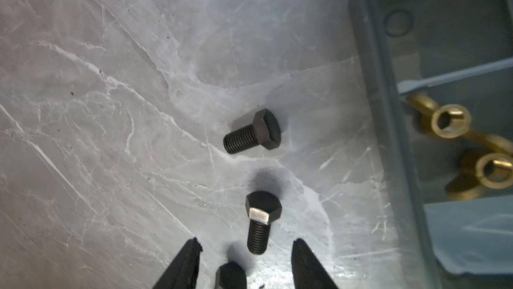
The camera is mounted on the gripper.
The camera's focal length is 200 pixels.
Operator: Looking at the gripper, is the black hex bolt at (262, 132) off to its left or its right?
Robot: Right.
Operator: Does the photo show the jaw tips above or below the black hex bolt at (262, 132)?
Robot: Below.
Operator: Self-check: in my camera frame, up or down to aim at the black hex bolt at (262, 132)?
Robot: Up.
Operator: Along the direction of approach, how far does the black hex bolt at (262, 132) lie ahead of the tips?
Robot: 5.7 cm.
